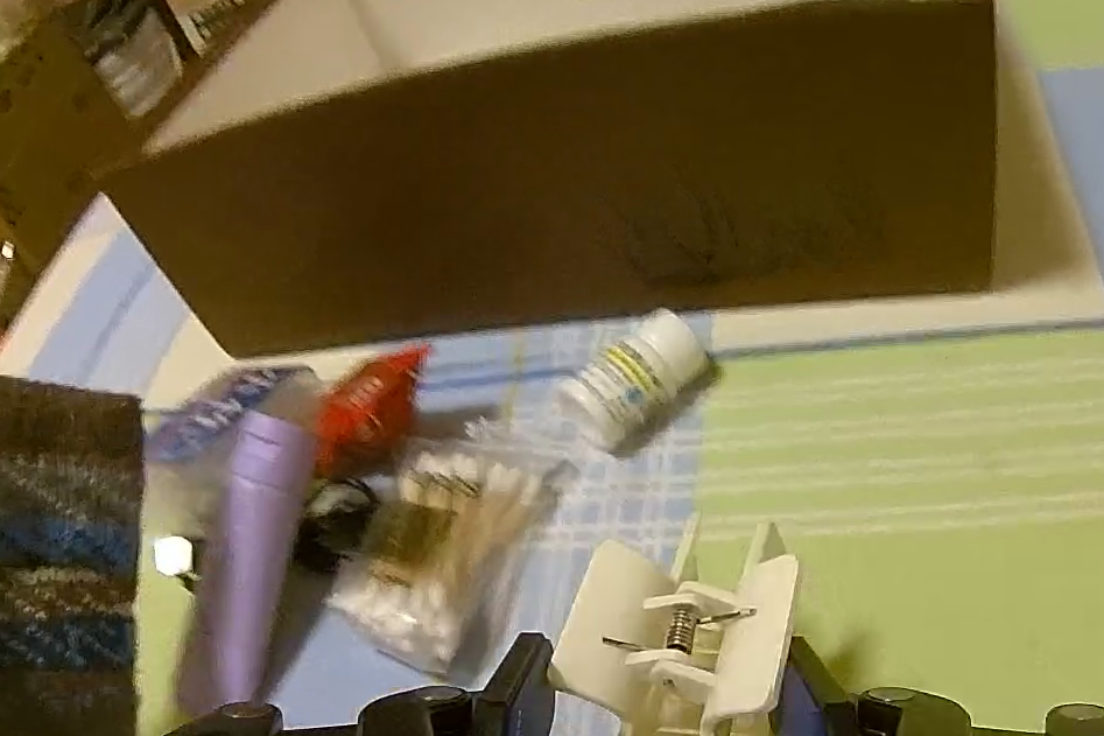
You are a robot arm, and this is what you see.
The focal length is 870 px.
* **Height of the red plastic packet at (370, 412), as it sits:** 38 millimeters
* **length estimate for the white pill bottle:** 49 millimeters
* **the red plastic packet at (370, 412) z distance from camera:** 285 millimeters
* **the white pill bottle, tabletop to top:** 22 millimeters
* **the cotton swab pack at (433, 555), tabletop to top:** 22 millimeters
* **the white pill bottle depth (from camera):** 289 millimeters
